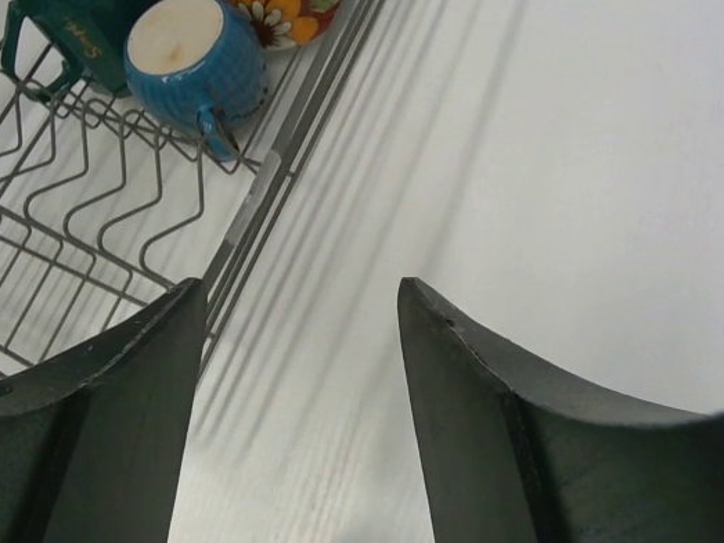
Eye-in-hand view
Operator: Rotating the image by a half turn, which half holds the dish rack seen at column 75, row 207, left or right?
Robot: Right.
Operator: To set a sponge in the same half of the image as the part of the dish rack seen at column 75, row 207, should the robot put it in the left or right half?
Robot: Left.
